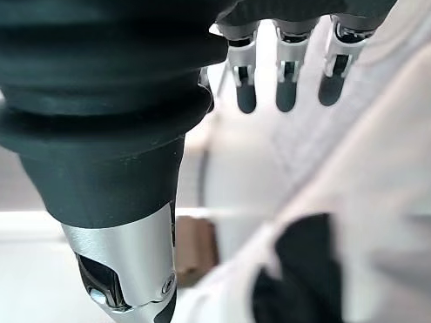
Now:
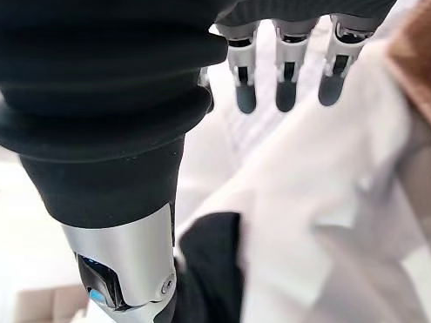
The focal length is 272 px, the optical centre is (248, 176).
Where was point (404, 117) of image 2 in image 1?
out of view
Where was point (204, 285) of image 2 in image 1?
[303, 281]
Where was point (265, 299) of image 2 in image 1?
[366, 289]
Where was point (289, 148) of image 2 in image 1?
[367, 149]
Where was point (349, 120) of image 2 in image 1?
[424, 116]
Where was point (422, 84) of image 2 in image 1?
out of view
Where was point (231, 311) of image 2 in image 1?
[333, 302]
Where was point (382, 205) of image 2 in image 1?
out of view
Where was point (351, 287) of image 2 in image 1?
out of view
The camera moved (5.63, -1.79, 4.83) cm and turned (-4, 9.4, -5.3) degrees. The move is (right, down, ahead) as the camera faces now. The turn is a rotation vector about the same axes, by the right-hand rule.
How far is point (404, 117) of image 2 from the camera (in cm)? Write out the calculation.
In image 1: out of view, so can't triangulate
Depth by eye ≈ 39.0 cm
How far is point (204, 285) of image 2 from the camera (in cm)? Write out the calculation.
In image 1: (303, 281)
Lens distortion: small
Without the rotation = (303, 281) rotated by (4, -9.4, 5.3) degrees = (248, 261)
Disparity in x = 248 - 204 = 44 px
Pixels from centre = 248 - 248 = 0 px
Depth = (focal length * move right - pixels from centre * move ahead) / disparity = (272 * 5.63 - 0 * 4.83) / 44 = (1531.36 - 0) / 44 = 1531.36 / 44 = 34.8 cm
